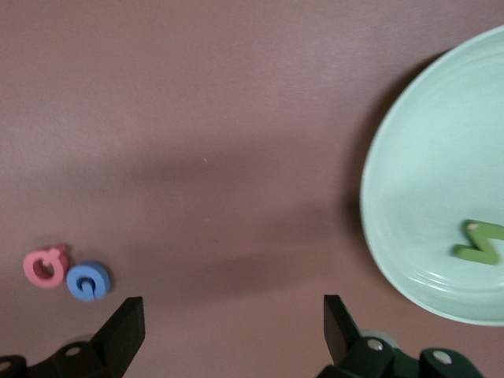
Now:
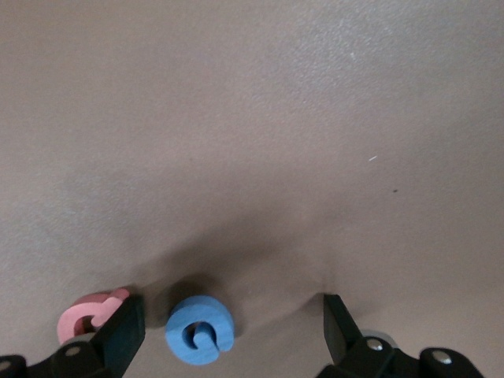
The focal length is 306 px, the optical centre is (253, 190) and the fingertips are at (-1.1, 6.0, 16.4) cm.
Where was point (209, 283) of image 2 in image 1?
[102, 256]
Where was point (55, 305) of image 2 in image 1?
[17, 248]
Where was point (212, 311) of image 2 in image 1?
[96, 273]
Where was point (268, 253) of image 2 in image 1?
[139, 250]
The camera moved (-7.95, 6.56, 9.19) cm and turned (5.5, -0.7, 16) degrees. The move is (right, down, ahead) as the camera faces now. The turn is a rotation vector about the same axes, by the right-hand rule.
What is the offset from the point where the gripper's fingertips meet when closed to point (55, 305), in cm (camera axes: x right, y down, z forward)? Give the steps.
In image 1: (17, 248)
Lens distortion: small
Without the rotation = (17, 248) rotated by (-5.5, 0.7, -16) degrees = (45, 343)
Shift in y = 343 − 305 = 38 px
Pixels from centre = 343 − 190 = 153 px
Depth = (focal length × move down − pixels from centre × move ahead) / shift = (306 × 6.56 − 153 × 9.19) / 38 = (2007.36 − 1406.07) / 38 = 601.29 / 38 = 15.8 cm
Right of the camera ≈ -10.4 cm
Down from the camera ≈ 6.0 cm
Offset = (right, down, depth) − fingertips = (-10.4, 6.0, 15.8) − (-1.1, 6.0, 16.4) = (-9.3, 0.0, -0.6) cm
Between the fingers? no
